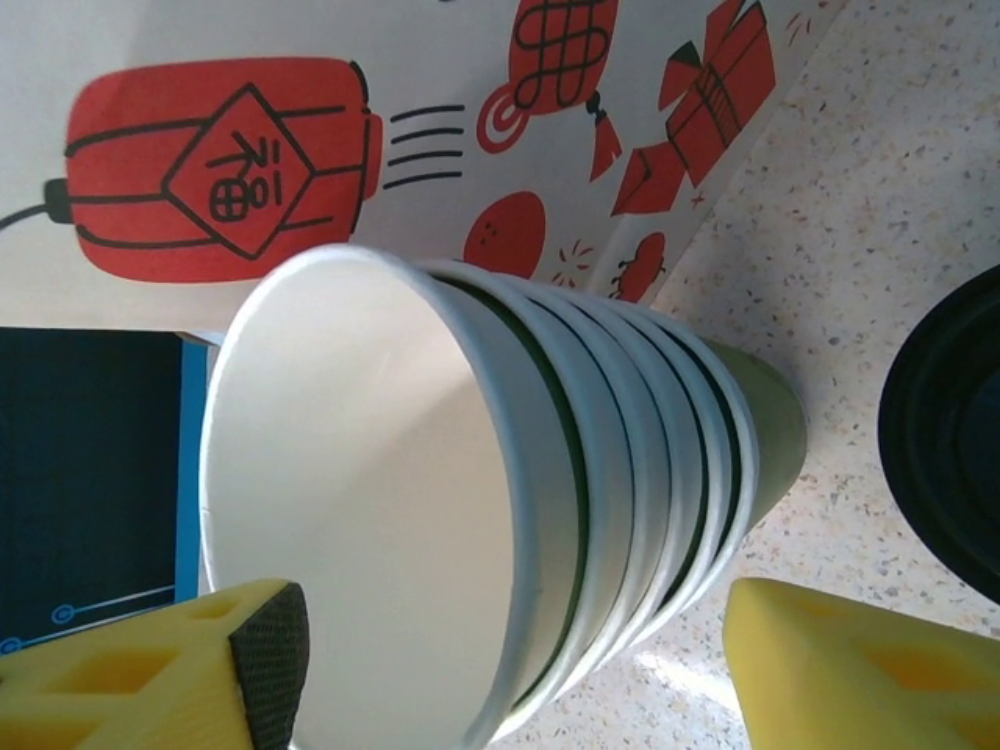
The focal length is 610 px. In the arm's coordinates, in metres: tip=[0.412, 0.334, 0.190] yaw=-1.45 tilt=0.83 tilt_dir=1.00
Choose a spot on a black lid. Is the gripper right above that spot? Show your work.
Black lid: pixel (939, 414)
Going straight down, the gripper lands at: (793, 491)
Gap right in the picture ~ 0.045 m
Gap up in the picture ~ 0.028 m
Picture right, in the arm's axes = (cos(yaw), sin(yaw)) = (cos(-1.45), sin(-1.45)) = (0.121, -0.993)
Picture up, in the arm's axes = (-sin(yaw), cos(yaw)) = (0.993, 0.121)
Move = gap right * picture right + gap up * picture up = 0.045 * (0.121, -0.993) + 0.028 * (0.993, 0.121) = (0.033, -0.041) m
Goal = tip + move = (0.412, 0.334) + (0.033, -0.041) = (0.445, 0.293) m
Distance to move = sqrt(0.033**2 + (-0.041)**2) = 0.053 m
Lined up (within 0.02 m)? 0.053 >= 0.02, so no
